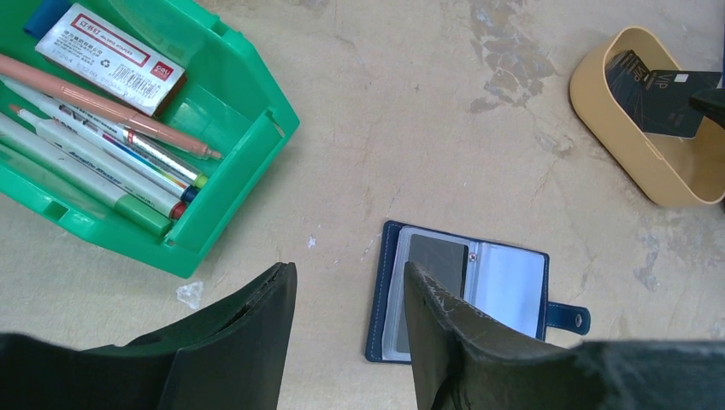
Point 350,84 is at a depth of 11.4 in.
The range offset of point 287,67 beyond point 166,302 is 1.8 in.
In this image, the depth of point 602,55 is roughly 12.9 in.
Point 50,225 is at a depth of 8.5 in.
